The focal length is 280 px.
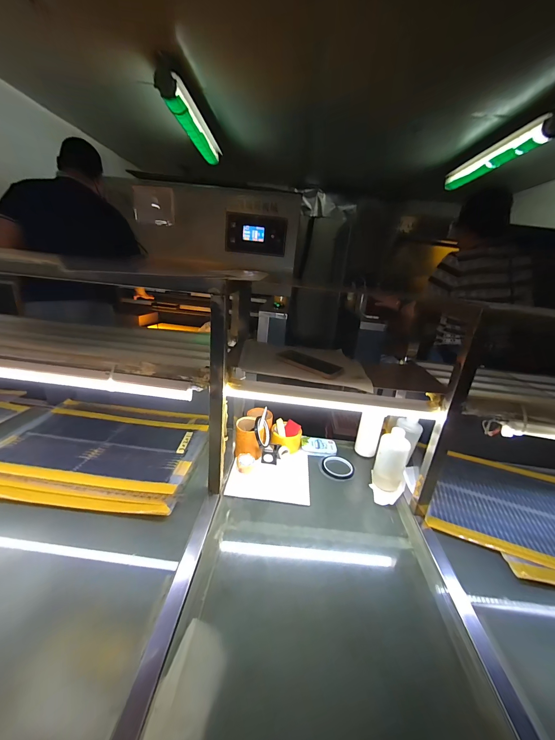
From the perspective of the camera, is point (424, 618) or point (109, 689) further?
point (424, 618)

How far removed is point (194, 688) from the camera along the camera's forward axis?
1.265 ft

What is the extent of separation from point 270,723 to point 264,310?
1.696 meters

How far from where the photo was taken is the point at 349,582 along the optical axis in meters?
0.518

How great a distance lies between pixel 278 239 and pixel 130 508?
2.208 m

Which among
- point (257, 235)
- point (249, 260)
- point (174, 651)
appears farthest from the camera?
point (249, 260)

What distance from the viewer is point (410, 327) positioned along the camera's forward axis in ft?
5.500

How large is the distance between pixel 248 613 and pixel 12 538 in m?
0.833

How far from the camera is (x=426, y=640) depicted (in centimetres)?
46.2

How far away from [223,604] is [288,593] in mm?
112

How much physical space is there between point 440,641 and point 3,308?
2.537 m

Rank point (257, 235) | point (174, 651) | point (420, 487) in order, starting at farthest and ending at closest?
point (257, 235)
point (420, 487)
point (174, 651)

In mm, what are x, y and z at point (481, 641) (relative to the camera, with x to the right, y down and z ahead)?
(335, 445, 462)

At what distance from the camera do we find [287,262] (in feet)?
8.032

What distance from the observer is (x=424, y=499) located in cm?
70.7

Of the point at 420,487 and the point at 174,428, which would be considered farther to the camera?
the point at 174,428

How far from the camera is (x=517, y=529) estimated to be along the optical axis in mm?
718

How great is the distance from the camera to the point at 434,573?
0.563m

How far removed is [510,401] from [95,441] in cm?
107.7

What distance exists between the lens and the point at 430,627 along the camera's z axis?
47.7cm

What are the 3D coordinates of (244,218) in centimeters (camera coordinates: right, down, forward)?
(-26.3, -120.7, 224.3)

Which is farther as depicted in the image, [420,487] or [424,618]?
[420,487]

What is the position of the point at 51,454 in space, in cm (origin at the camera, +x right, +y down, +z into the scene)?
(-62.1, 23.3, 77.6)
